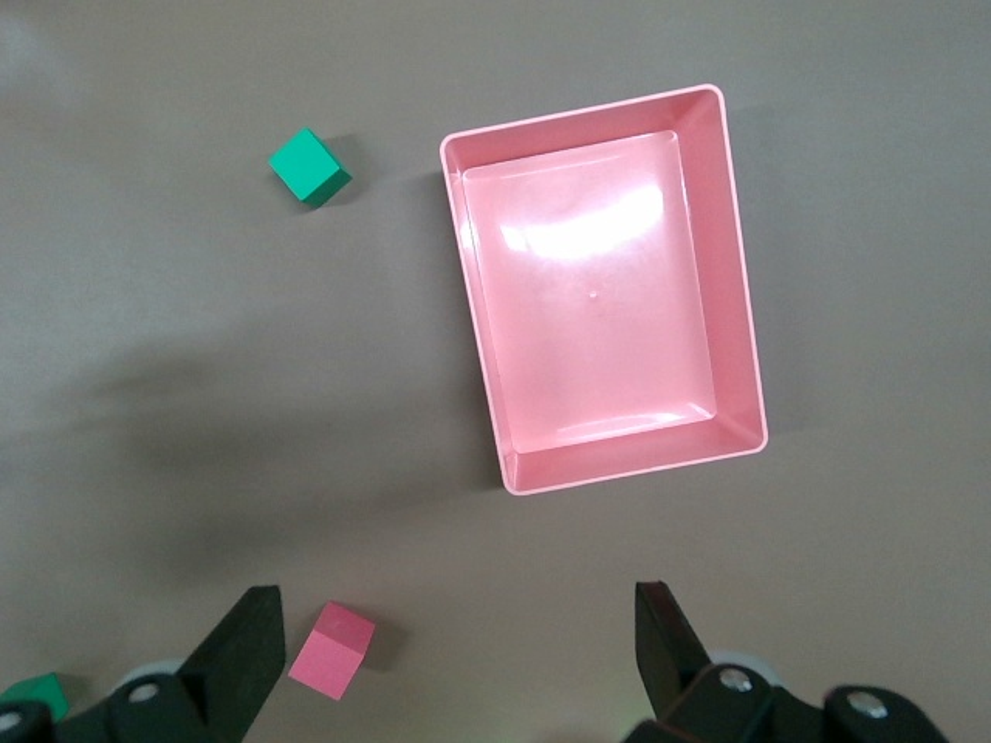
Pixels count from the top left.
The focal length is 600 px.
Where do I need to move, side to side and up and down, to be pointing at the pink tray at (740, 310)? No need to be exact.
Answer: Right 9 in, then up 3 in
In the approach direction, what's the distance between the fingertips and the pink tray at (740, 310)? No need to be exact.
Answer: 15 in
